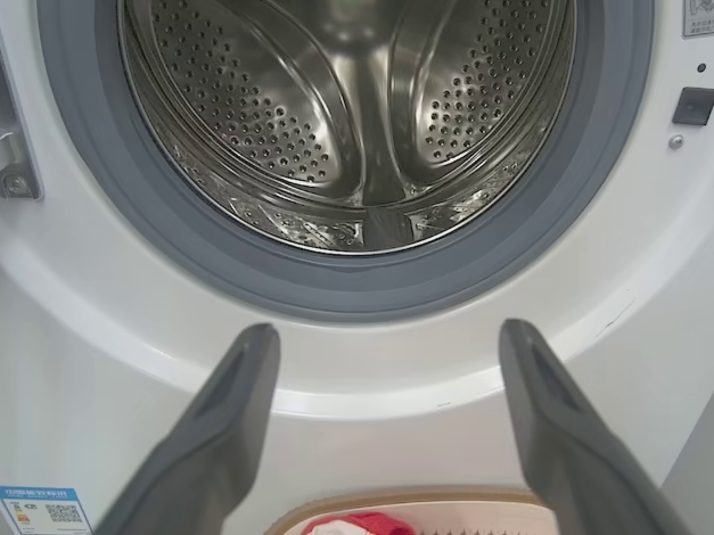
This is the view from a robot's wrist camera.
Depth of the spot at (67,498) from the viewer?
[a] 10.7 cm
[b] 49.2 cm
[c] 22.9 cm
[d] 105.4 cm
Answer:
b
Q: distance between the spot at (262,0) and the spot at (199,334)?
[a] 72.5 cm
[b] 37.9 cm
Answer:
b
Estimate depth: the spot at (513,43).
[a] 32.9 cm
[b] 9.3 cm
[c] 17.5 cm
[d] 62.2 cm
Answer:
d
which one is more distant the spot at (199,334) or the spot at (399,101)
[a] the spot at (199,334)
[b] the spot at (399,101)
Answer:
b
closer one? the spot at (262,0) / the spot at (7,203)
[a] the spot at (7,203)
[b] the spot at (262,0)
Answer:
a
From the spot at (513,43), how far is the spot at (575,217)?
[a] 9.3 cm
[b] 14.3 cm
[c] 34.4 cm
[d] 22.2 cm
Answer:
c
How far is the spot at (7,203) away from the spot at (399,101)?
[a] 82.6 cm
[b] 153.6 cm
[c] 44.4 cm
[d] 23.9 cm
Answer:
c
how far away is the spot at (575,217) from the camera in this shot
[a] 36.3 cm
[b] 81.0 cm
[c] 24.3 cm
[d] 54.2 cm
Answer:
a
